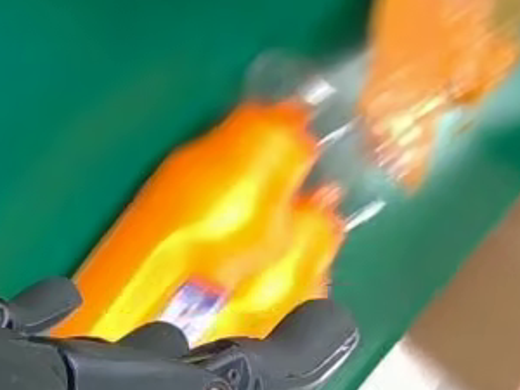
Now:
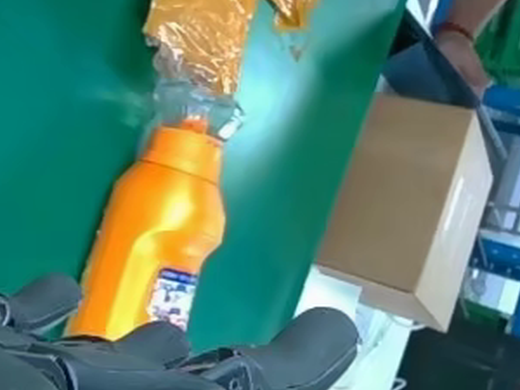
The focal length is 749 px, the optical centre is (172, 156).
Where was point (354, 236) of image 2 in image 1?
[453, 322]
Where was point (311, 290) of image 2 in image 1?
[389, 362]
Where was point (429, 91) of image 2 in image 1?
out of view
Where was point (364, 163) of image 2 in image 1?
[493, 250]
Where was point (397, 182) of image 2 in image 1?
out of view
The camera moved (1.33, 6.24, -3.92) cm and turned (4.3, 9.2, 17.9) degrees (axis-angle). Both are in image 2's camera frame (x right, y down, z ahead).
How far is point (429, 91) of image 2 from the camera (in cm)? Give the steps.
Match in image 1: out of view, so can't triangulate
Depth ≈ 93.5 cm
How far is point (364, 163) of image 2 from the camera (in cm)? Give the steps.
Match in image 1: (493, 250)
Lens distortion: small
Without the rotation = (493, 250) rotated by (-4.3, -9.2, -17.9) degrees = (383, 219)
Shift in y = 219 − 163 = 56 px
Pixels from centre = 219 − 156 = 63 px
Depth = (focal length × move down − pixels from centre × move ahead) / shift = (749 × 6.24 − 63 × (-3.92)) / 56 = (4673.76 − (-246.96)) / 56 = 4920.72 / 56 = 87.9 cm
